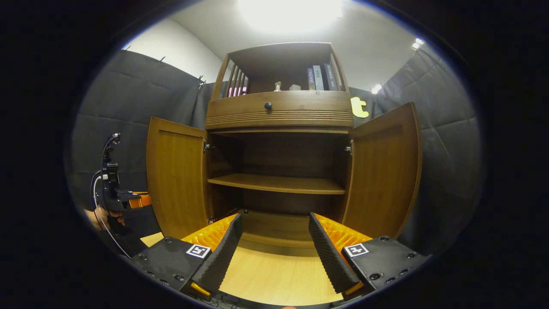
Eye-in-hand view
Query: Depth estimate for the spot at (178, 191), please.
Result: roughly 0.372 m
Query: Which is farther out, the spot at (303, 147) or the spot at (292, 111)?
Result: the spot at (303, 147)
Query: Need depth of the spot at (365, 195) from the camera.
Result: roughly 0.273 m
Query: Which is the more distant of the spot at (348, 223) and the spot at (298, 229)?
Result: the spot at (298, 229)
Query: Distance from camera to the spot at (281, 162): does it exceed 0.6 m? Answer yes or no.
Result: yes
